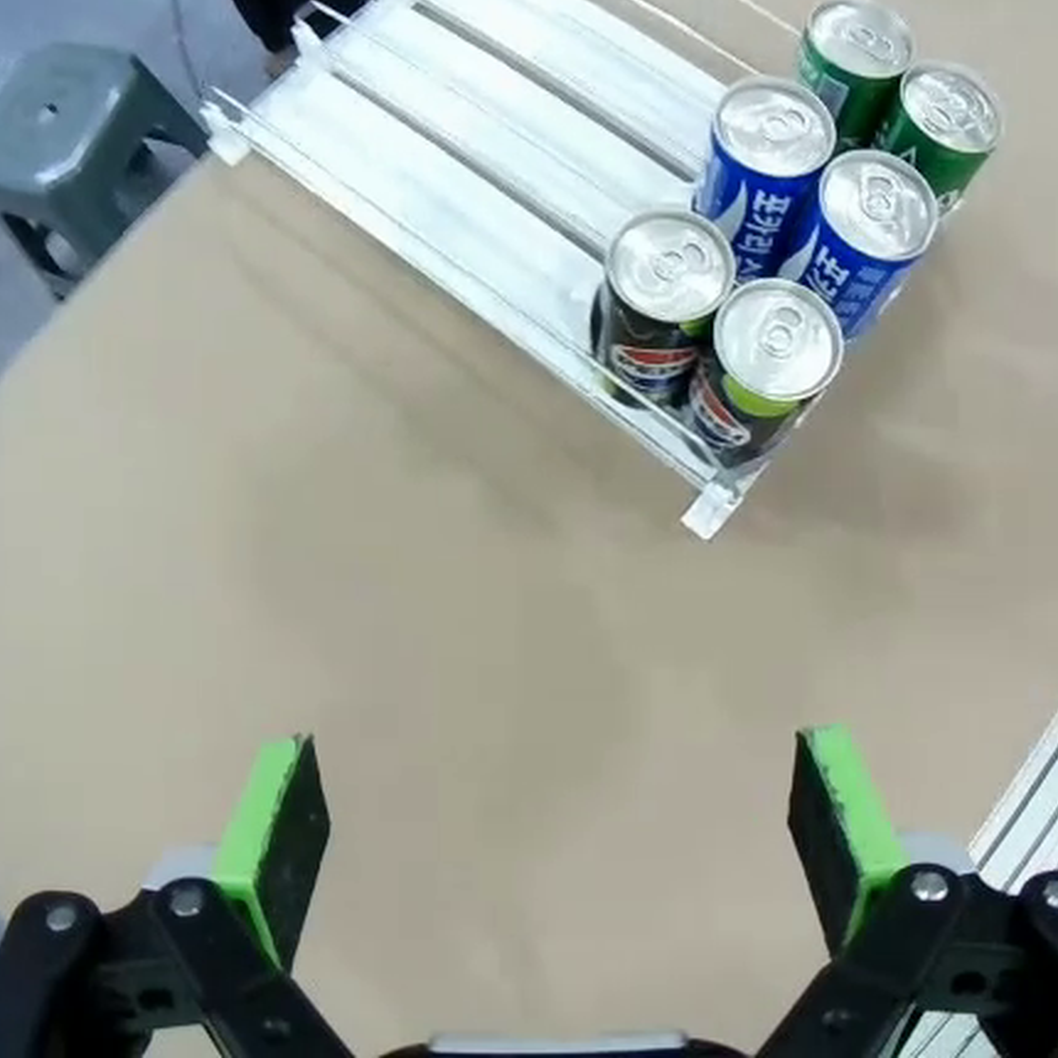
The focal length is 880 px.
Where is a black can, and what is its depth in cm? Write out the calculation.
Position in the image: (668, 264)
Endpoints: (605, 283), (708, 330)
Size in pixels = √((708 − 605)² + (330 − 283)²) = 113 px
Actual size ≈ 4.6 cm
Distance = focal length × actual size / size in pixels = 880 × 4.6 / 113 = 35.8 cm
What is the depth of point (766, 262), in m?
0.407
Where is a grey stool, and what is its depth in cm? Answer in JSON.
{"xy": [77, 111], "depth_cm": 105.6}
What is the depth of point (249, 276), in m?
0.485
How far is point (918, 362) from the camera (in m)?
0.471
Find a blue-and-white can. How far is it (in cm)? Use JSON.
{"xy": [771, 136], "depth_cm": 34.4}
